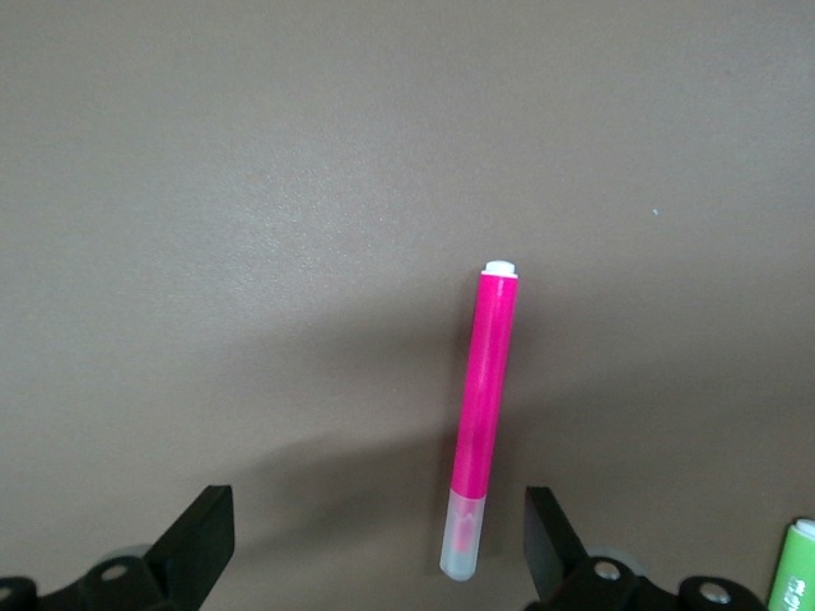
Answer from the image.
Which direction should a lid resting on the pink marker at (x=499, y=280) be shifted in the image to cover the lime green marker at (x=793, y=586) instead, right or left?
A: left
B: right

B

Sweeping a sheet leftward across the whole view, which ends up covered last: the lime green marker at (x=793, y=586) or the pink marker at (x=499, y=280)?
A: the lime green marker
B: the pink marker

B

